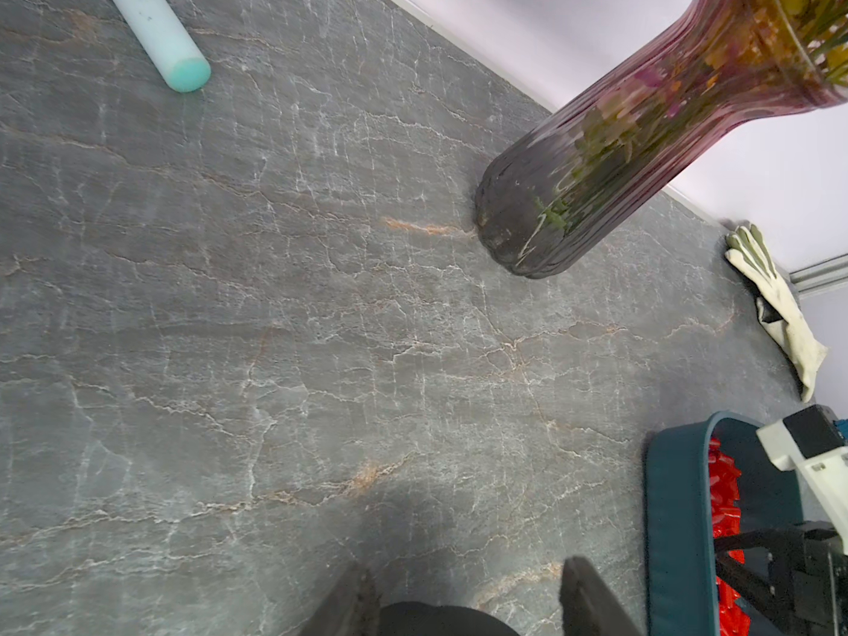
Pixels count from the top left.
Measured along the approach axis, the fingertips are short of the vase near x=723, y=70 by 16.8 cm.
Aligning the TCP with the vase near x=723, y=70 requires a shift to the right.
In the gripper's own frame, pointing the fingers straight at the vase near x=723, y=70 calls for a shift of 12.5 cm to the right and 11.3 cm up.
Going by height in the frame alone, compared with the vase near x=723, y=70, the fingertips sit lower.
